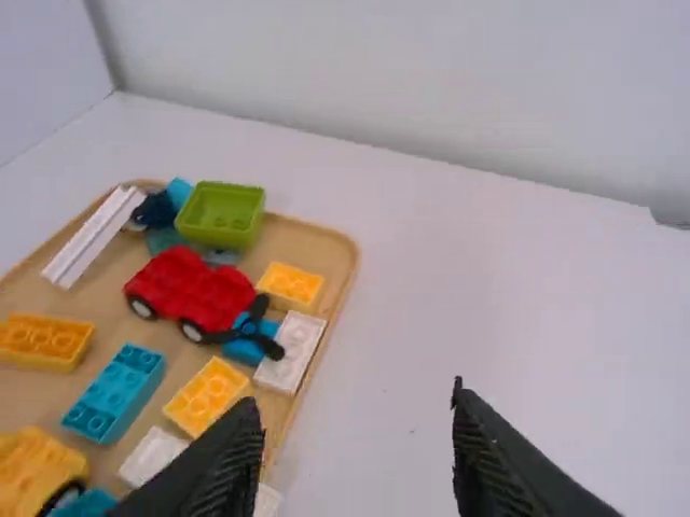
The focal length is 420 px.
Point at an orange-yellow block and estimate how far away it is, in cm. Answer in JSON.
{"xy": [46, 340], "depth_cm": 29.5}
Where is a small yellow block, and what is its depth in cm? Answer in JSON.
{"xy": [289, 284], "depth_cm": 34.3}
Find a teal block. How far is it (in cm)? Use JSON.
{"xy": [114, 393], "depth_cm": 27.1}
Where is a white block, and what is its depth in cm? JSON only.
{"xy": [289, 351], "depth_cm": 31.3}
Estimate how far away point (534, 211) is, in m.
0.475
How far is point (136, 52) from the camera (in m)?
0.570
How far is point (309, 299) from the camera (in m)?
0.336
